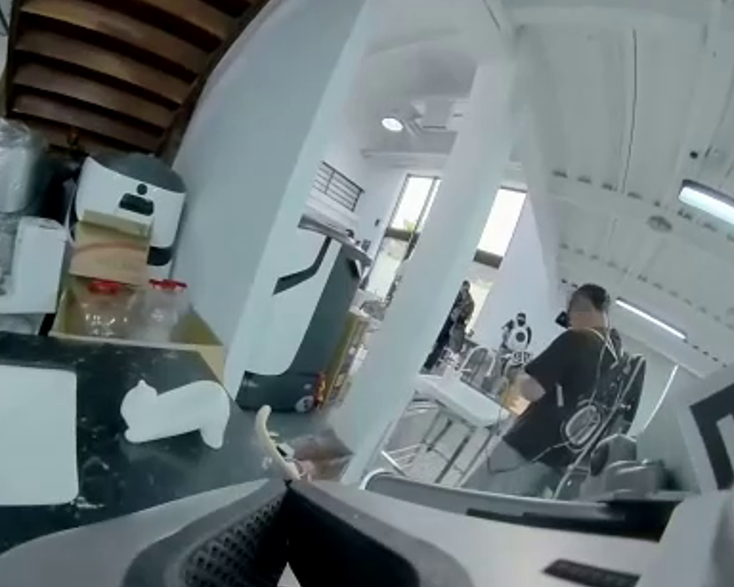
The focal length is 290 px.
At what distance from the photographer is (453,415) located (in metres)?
1.872

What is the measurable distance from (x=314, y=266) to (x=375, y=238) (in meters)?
7.255

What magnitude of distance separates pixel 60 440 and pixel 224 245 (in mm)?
1010

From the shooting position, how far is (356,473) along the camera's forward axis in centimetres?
166.2

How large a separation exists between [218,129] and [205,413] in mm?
1708

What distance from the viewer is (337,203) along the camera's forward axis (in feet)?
26.078

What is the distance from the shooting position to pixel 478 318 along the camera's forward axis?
6.740 metres

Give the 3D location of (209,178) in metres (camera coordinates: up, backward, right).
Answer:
(0.647, -1.368, -0.800)

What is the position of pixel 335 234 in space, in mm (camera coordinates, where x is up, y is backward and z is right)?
(308, -1504, -155)

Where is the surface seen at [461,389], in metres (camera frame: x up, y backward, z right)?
(-0.651, -2.011, 0.689)

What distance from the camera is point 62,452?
7.30 inches

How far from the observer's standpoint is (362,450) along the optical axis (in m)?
1.569

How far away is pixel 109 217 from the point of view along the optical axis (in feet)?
3.101

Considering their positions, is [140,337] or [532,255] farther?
[532,255]

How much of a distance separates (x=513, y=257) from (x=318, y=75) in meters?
6.546

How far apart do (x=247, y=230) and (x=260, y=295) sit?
10.31 inches

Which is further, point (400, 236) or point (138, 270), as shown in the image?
point (400, 236)

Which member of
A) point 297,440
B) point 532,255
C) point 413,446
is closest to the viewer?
point 297,440

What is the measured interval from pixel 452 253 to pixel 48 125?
9.515ft

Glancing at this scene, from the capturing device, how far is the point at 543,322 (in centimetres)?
595.6

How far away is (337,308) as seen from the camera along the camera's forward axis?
1648 mm

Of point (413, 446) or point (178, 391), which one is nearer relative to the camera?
point (178, 391)

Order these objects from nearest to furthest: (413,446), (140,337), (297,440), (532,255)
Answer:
(140,337) → (297,440) → (413,446) → (532,255)
